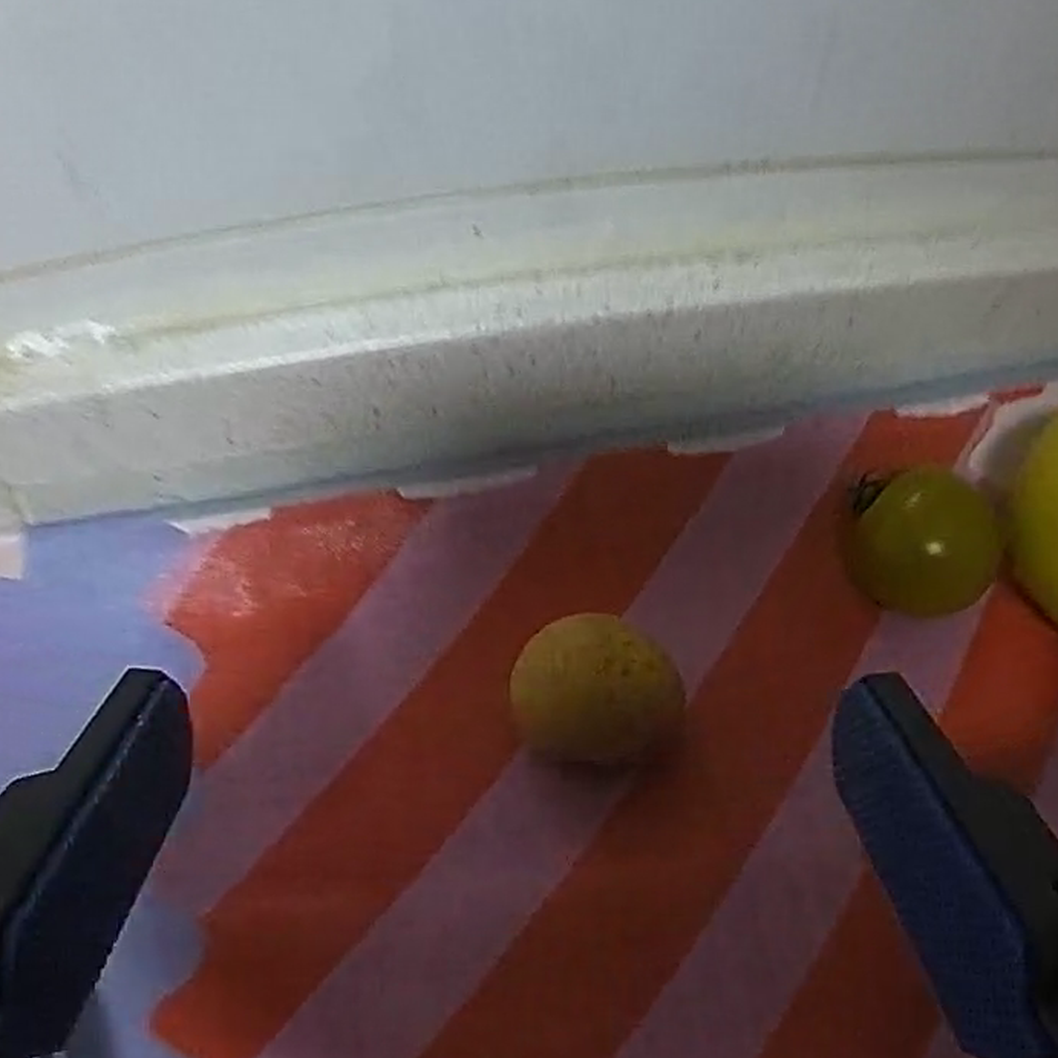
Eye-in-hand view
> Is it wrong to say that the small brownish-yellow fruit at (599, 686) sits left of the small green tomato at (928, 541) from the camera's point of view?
no
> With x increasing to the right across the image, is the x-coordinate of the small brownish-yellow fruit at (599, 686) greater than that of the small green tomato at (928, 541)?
no
